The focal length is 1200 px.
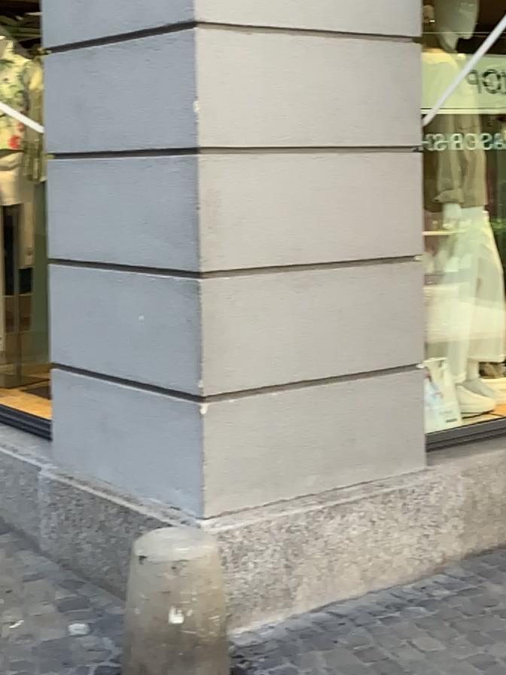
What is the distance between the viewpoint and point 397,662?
3.82 m

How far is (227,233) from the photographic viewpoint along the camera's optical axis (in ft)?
13.0

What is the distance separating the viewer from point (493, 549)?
4776 mm

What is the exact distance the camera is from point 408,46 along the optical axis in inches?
170

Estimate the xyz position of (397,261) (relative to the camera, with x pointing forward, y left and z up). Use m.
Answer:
(4.39, -0.53, 0.28)

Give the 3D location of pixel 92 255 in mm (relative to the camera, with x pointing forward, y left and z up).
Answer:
(4406, 584, 299)

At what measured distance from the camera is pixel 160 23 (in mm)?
3884

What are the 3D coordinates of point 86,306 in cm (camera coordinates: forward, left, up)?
(450, 61, 12)

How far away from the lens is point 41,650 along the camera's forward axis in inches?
156

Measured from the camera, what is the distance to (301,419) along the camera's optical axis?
4.22 meters

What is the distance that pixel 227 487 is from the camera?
408 cm

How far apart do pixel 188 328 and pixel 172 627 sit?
3.06 ft

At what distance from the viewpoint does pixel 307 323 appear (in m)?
4.18
